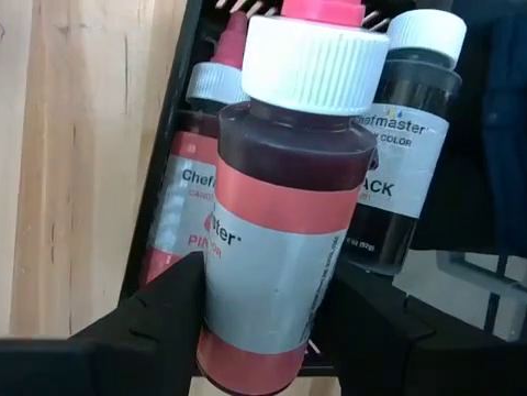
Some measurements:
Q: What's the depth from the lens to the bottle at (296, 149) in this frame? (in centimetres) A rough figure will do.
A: It's roughly 6 centimetres from the lens.
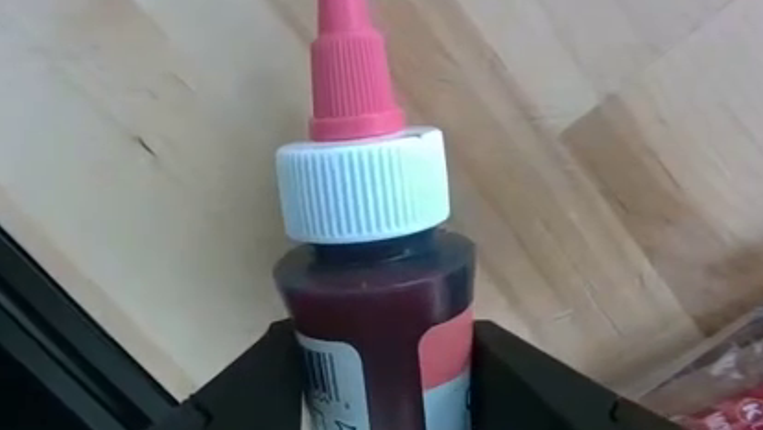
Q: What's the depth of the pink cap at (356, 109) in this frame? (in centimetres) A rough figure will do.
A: It's roughly 9 centimetres from the lens.
